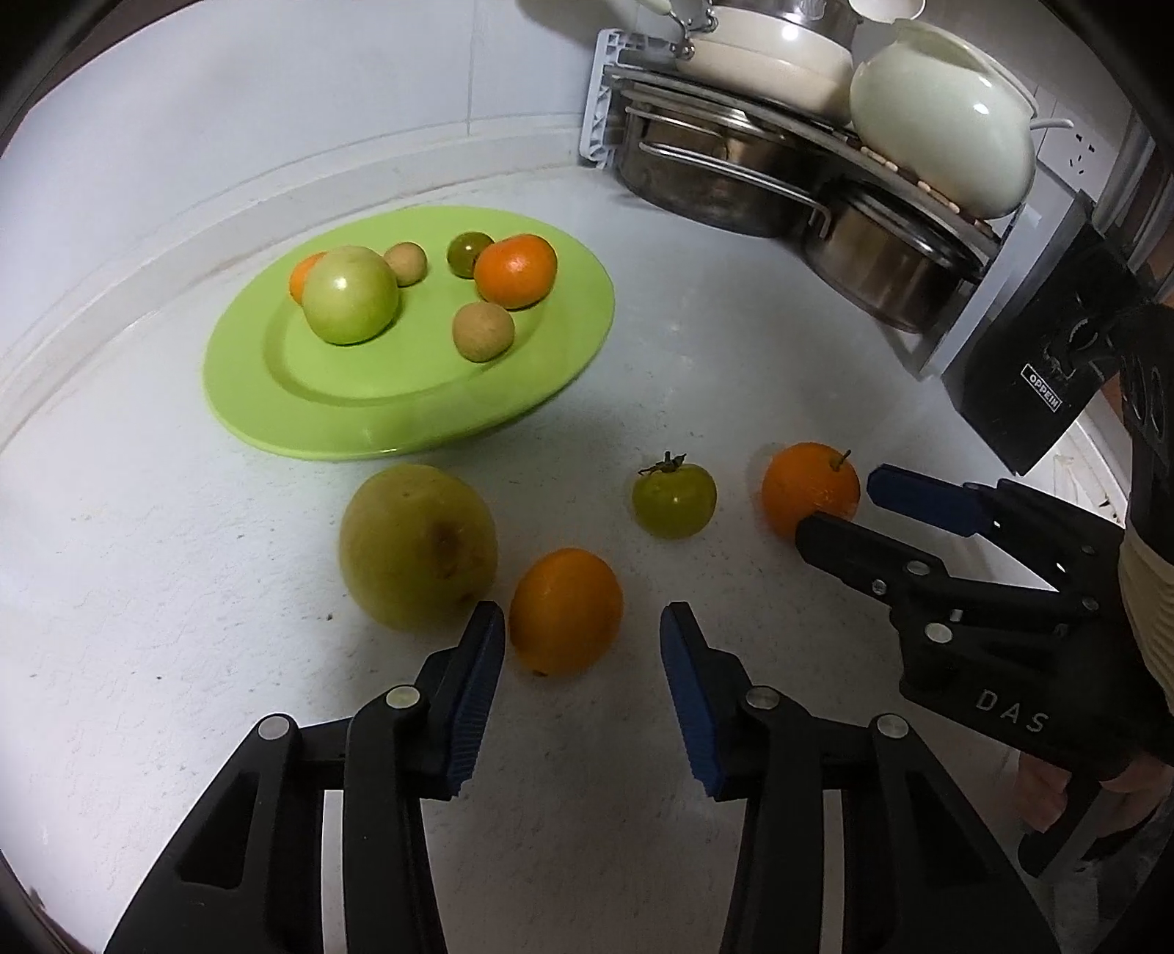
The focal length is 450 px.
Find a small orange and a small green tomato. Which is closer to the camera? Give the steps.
Small orange: at (564, 611), depth ≈ 11.7 cm
Small green tomato: at (673, 501), depth ≈ 14.7 cm
Depths: 11.7 < 14.7
Answer: small orange
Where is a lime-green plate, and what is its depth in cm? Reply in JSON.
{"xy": [329, 426], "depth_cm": 15.5}
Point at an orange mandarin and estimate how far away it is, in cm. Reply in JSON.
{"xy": [515, 270], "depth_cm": 19.5}
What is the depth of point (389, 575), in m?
0.103
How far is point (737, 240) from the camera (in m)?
0.330
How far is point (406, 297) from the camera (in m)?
0.217
